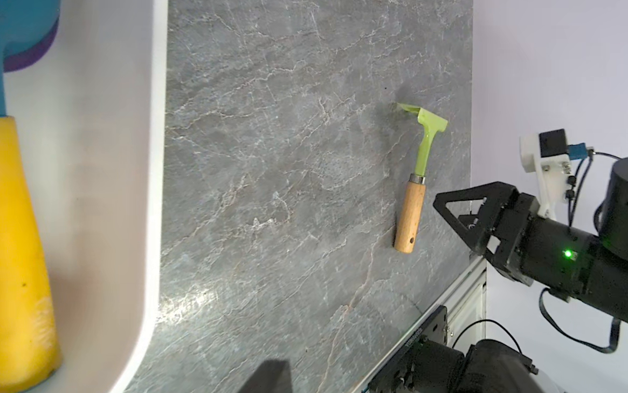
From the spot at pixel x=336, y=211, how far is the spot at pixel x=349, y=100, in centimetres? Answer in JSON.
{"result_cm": 10.0}
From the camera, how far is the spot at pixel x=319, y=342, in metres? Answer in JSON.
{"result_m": 0.350}
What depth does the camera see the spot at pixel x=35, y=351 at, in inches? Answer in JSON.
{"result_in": 6.8}
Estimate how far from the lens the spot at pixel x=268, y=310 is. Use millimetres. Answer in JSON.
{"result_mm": 301}
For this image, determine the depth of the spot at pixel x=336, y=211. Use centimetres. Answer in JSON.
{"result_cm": 34.6}
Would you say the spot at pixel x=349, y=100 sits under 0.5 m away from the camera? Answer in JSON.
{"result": true}
